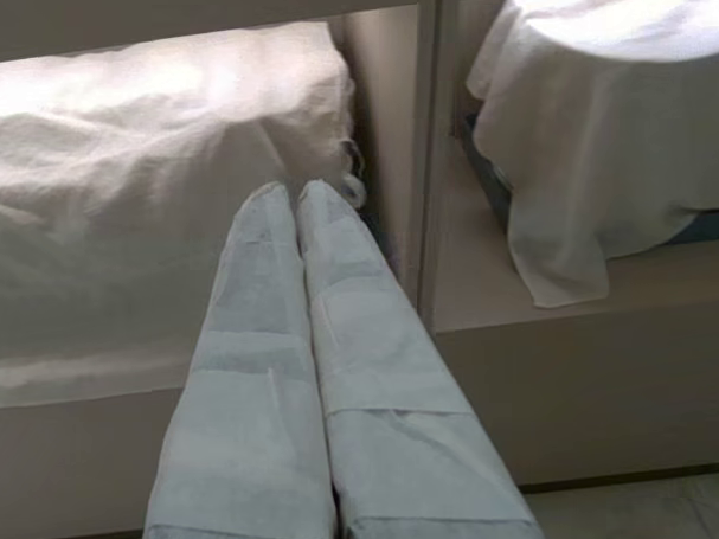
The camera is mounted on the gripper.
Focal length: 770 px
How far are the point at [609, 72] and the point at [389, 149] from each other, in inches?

9.0in

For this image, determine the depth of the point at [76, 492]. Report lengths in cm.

98.1cm

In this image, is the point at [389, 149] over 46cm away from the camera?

yes

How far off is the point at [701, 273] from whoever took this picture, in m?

0.933m

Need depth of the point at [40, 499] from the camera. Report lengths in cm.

98.2cm

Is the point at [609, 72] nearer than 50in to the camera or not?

yes

